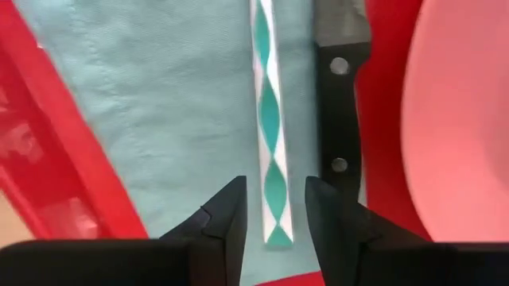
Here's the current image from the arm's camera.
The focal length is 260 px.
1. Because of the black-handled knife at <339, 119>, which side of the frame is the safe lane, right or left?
left
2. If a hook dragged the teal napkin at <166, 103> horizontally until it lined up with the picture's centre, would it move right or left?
right
